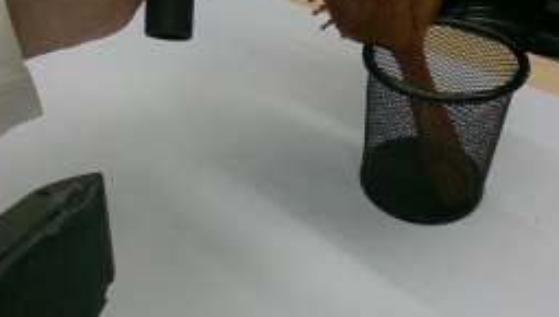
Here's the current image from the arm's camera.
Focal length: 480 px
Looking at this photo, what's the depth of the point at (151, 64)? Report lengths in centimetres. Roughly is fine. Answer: 46 centimetres.
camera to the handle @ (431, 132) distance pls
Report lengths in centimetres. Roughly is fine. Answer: 25 centimetres.
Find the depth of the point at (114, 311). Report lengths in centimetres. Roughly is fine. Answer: 26 centimetres.
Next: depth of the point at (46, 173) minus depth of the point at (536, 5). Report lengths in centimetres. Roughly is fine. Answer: -120 centimetres.
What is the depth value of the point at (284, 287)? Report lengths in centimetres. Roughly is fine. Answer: 27 centimetres.
